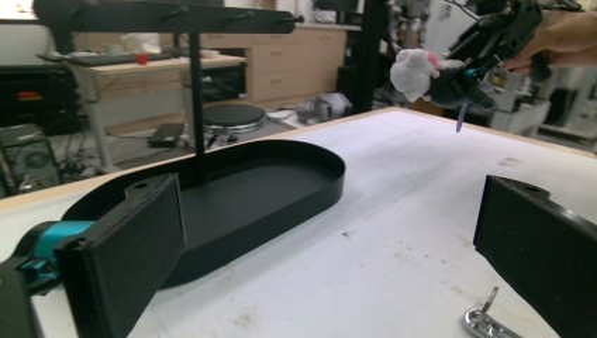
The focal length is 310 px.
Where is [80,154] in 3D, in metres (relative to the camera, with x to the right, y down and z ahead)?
(-1.374, -0.092, 1.912)

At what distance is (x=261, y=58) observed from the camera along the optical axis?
2895mm

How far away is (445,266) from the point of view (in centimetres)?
26.0

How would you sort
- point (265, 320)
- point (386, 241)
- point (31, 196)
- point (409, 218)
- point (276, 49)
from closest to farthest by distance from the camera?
point (265, 320), point (386, 241), point (409, 218), point (31, 196), point (276, 49)

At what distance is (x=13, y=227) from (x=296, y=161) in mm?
314

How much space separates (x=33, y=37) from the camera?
7.462ft

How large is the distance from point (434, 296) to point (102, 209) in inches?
12.30

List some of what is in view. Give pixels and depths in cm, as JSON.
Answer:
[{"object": "toy", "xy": [416, 69], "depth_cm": 36.0}]

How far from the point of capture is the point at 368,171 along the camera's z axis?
0.427m

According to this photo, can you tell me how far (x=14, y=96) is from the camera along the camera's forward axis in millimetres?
2042

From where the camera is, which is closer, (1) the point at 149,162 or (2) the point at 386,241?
(2) the point at 386,241

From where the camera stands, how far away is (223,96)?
2813mm

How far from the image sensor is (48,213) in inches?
12.10

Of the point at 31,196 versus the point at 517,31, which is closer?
the point at 517,31

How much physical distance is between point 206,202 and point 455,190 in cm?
30.5

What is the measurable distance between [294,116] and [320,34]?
1032mm

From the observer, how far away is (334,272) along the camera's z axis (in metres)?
0.250

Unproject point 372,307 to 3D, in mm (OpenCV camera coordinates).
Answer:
(53, 100, 219)
